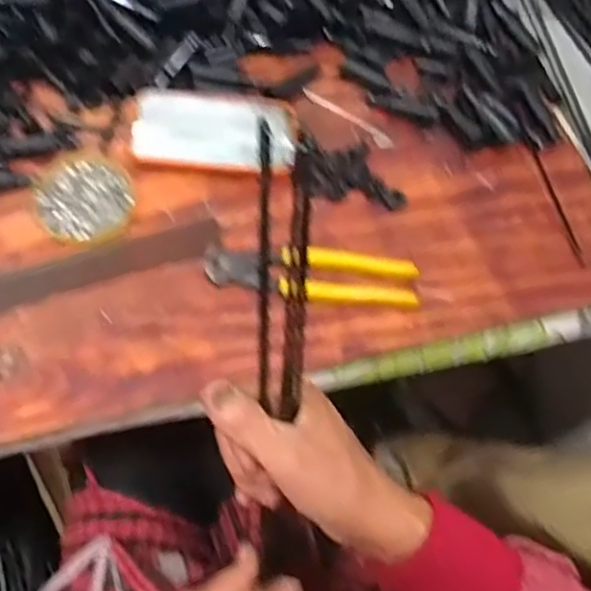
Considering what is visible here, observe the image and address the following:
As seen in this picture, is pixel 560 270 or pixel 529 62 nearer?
pixel 560 270

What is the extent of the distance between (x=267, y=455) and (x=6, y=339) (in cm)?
24.3

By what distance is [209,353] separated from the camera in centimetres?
49.7

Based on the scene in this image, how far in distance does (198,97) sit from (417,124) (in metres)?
0.208

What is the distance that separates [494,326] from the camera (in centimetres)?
54.6

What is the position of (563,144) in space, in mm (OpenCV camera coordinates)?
(244, -141, 617)

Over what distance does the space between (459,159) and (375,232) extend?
11.9cm

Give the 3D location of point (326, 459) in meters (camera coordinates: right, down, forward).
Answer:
(0.016, 0.087, 0.367)

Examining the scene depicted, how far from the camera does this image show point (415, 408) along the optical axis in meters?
1.253

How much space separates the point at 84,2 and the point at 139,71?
0.092 metres

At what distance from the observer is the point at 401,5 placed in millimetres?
660

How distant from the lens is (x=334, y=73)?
0.631 meters

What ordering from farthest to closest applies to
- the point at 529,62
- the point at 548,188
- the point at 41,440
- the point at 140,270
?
1. the point at 529,62
2. the point at 548,188
3. the point at 140,270
4. the point at 41,440

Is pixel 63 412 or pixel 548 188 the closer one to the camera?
pixel 63 412

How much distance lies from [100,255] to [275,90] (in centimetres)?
22.7

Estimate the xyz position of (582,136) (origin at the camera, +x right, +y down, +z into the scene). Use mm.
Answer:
(273, -154, 643)

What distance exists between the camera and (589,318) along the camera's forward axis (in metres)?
0.580

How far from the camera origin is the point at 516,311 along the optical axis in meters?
0.549

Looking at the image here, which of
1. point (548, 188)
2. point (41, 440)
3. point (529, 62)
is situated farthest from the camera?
point (529, 62)

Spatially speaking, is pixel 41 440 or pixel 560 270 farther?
pixel 560 270

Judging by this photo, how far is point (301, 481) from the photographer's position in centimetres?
36.4

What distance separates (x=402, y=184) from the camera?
23.14 inches

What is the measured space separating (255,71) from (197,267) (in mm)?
216
